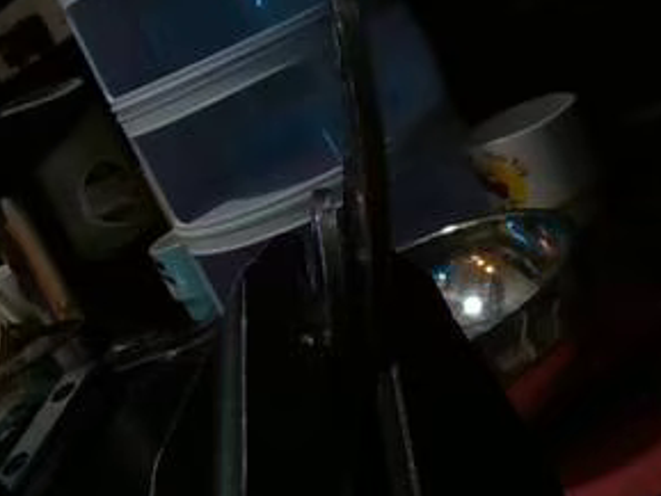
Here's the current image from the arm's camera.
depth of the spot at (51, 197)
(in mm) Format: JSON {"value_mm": 843}
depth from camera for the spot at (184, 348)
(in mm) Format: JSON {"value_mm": 802}
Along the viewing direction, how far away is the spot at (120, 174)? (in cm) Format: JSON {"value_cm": 87.7}
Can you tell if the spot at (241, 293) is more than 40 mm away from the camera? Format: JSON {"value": true}
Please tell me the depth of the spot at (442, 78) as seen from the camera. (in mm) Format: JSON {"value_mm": 660}
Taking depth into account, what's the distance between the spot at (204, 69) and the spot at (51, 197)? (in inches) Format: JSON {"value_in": 12.9}
